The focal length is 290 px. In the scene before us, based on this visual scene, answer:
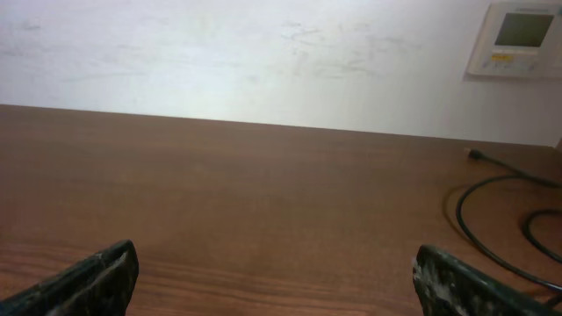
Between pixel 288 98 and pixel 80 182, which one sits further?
pixel 288 98

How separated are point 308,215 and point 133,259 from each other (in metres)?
0.301

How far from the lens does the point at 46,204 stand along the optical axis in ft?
1.207

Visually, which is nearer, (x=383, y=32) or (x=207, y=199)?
(x=207, y=199)

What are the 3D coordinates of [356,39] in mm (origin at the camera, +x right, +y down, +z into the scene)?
(146, -223, 537)

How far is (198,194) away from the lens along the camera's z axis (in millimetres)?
403

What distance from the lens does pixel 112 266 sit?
0.080 m

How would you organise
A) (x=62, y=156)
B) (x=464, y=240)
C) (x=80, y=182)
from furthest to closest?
(x=62, y=156)
(x=80, y=182)
(x=464, y=240)

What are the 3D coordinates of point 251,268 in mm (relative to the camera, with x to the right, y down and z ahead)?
(-29, 117, 299)

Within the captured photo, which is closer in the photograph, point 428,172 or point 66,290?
point 66,290

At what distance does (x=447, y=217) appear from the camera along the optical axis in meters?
0.388

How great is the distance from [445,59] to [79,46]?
0.733m

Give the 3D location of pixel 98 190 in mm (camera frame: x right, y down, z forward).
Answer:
(-254, 48, 399)

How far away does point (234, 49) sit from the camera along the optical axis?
0.562 metres

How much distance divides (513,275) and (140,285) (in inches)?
15.40

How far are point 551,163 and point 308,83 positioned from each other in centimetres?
49.4

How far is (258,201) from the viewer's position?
39.8cm

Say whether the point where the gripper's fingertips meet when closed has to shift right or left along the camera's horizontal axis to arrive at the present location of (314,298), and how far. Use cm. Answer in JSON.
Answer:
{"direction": "right", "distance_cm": 3.5}

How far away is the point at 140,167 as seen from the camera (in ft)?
1.499

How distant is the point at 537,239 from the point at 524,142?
350 mm

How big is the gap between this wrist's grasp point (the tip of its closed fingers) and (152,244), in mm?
274

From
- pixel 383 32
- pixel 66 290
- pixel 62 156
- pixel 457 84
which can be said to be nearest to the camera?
pixel 66 290

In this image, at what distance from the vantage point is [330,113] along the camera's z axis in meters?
0.612

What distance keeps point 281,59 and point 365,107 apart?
0.663 feet

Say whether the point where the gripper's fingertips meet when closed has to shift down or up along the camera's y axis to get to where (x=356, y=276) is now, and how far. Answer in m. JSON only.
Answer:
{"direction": "down", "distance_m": 0.090}

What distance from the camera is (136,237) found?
328mm

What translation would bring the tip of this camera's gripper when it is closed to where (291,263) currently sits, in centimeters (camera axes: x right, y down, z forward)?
(1.3, 8.0, 21.1)
